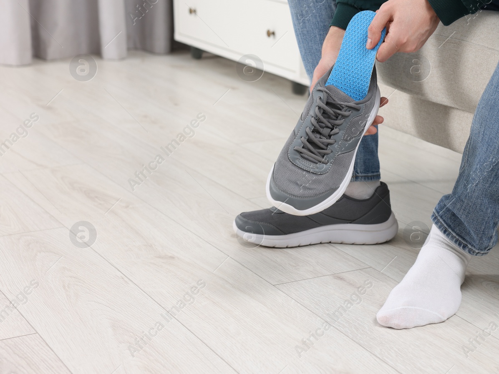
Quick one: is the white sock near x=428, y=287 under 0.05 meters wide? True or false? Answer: false
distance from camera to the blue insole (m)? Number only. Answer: 1.59
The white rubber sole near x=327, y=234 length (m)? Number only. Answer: 0.30
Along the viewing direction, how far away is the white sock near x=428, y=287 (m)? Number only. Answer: 1.54
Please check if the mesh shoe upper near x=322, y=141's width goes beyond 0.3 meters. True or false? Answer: false
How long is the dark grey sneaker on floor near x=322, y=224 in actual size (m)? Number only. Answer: 0.30
